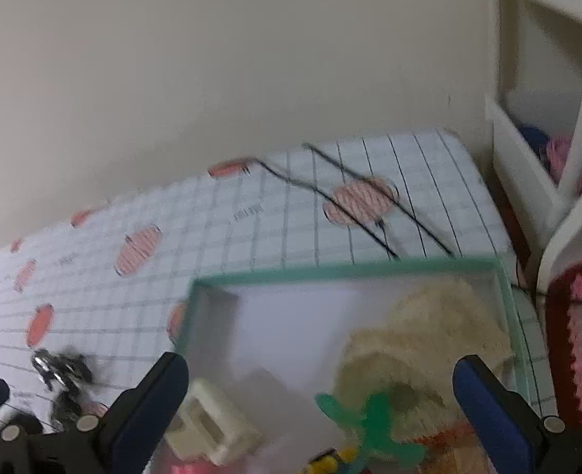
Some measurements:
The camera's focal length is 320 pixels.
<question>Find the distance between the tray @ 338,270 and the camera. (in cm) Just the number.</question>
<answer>21.6</answer>
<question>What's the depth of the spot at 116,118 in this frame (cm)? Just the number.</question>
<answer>42.2</answer>
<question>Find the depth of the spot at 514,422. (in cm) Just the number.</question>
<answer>5.6</answer>
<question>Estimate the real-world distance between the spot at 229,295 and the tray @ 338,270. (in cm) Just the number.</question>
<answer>9.4</answer>
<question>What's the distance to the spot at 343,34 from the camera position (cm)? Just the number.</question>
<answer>32.4</answer>
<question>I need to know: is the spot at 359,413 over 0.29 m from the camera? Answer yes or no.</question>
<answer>No</answer>
